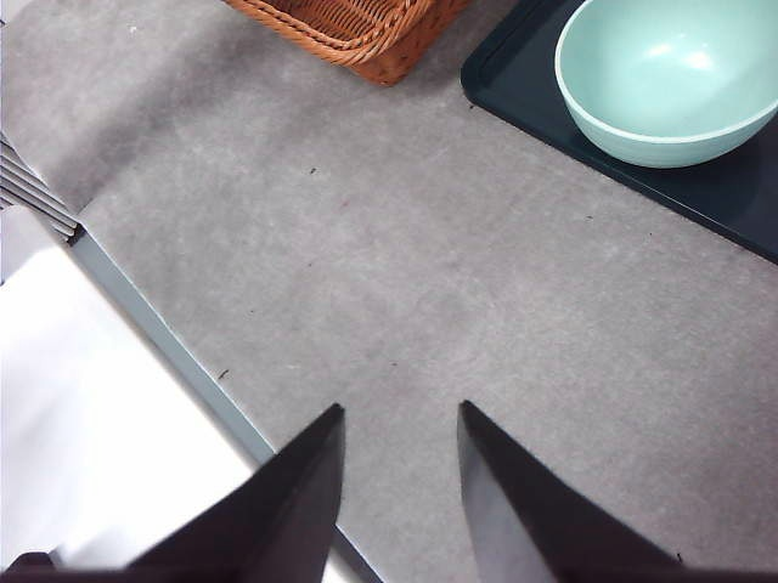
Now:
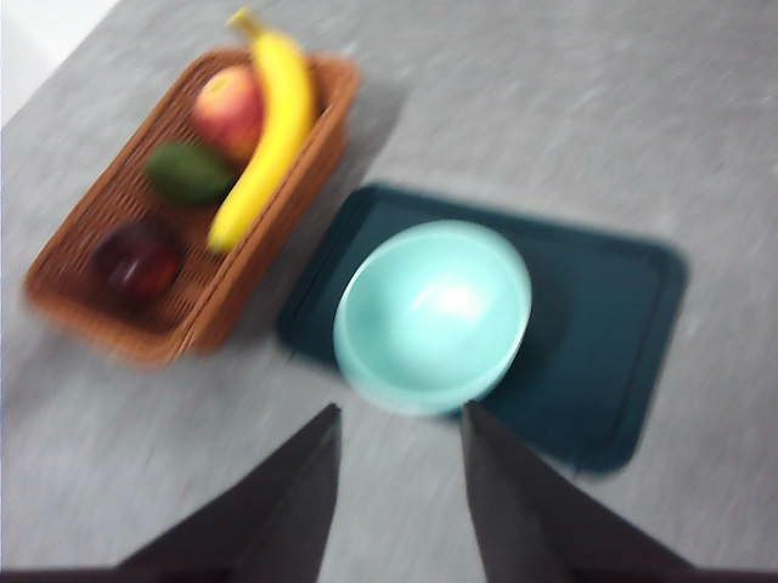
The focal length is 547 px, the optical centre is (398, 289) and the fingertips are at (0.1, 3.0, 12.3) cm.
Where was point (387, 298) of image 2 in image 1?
[609, 45]
